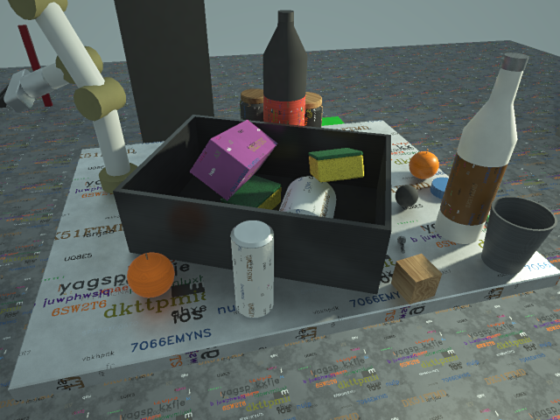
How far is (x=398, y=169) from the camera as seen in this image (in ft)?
2.930

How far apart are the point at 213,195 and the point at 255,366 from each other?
903 millimetres

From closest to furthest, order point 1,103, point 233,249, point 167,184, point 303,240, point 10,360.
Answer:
point 233,249 → point 303,240 → point 167,184 → point 1,103 → point 10,360

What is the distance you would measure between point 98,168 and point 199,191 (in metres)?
0.256

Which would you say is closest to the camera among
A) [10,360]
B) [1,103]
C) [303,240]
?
[303,240]

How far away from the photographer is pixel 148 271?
1.784ft

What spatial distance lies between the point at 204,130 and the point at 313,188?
30.7 centimetres

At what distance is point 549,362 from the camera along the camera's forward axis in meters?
1.492

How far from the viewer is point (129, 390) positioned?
138.2 centimetres

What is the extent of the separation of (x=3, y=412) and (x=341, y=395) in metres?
1.126

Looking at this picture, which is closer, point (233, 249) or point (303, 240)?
point (233, 249)

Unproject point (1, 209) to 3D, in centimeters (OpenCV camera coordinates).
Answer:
(-156.1, -0.2, 224.0)

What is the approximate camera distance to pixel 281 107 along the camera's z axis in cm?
80.3

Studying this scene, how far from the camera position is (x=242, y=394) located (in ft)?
4.517

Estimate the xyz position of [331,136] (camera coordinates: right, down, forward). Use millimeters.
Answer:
(100, -142, 778)

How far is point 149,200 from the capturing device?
1.909 feet

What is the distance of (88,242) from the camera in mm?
675

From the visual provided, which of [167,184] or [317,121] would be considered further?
[317,121]

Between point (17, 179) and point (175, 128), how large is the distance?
103.0cm

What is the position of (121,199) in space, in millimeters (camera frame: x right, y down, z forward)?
(-235, -16, 592)

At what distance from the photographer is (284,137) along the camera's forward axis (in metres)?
0.800

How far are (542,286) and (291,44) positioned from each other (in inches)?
23.47

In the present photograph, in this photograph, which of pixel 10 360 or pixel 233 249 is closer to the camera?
pixel 233 249
